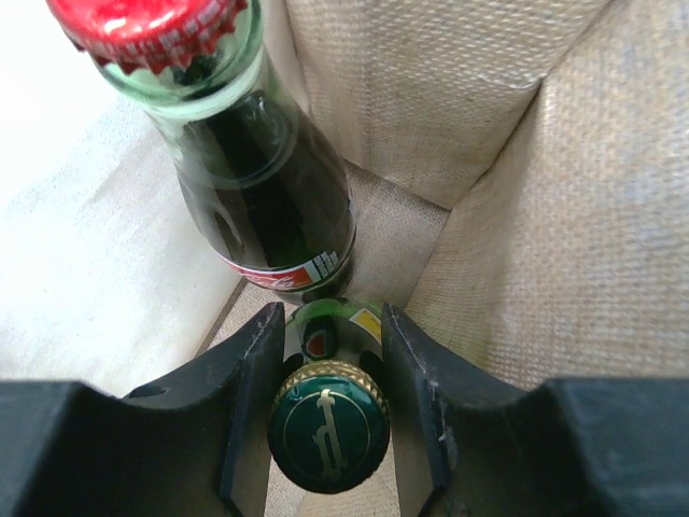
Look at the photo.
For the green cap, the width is 2.8 cm.
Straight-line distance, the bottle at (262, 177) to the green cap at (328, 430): 6.3 cm.
